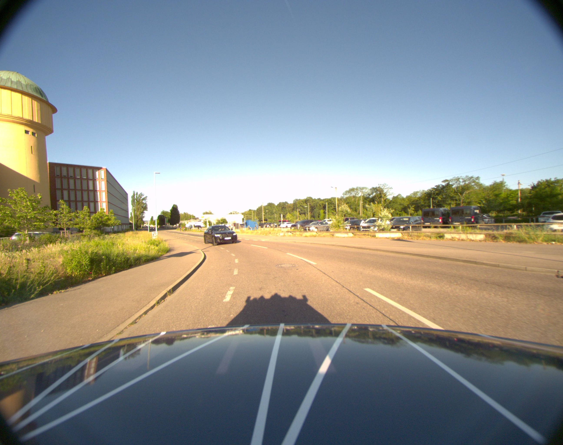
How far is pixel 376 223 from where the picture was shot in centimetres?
1768

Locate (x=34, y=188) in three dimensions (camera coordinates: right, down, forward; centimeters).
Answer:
(-5685, -834, 4532)

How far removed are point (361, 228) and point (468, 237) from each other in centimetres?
921

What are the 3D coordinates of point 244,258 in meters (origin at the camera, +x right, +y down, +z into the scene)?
(-1.85, 1.67, 9.69)

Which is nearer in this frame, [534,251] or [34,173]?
[534,251]

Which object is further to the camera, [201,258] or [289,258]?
[201,258]

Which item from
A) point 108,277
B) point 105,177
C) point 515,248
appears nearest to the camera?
point 108,277

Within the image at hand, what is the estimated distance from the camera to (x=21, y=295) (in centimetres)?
402

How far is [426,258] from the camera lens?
7852mm

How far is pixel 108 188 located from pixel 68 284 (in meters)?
78.2

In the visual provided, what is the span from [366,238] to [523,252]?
8.43 metres

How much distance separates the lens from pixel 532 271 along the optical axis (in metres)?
5.52

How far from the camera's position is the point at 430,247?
32.9 feet

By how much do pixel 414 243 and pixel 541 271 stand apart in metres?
6.47

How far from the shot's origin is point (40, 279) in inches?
193

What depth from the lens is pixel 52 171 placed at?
56399 mm

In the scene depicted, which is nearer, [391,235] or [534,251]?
[534,251]

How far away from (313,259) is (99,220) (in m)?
41.7

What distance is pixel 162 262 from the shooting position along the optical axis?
894cm

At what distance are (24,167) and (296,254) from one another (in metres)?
68.8

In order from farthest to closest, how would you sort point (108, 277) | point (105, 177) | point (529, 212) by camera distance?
point (105, 177), point (529, 212), point (108, 277)

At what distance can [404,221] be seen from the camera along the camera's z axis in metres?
17.7

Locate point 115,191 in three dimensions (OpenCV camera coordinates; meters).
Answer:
(-63.49, -12.35, 74.88)
